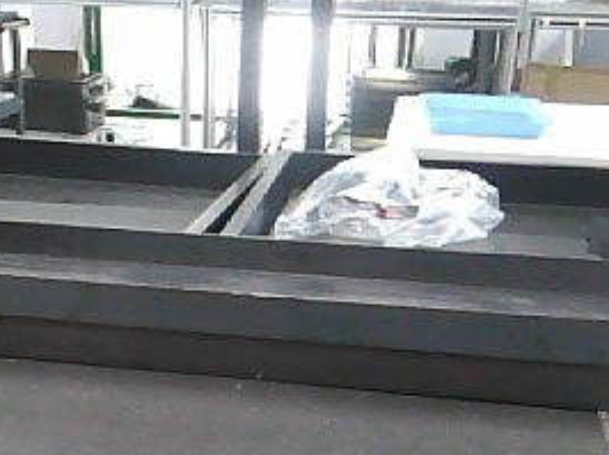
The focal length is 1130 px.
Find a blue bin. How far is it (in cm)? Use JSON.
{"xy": [459, 115], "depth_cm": 213.1}
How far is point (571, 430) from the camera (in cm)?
87.6
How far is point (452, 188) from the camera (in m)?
1.607
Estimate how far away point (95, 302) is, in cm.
95.3
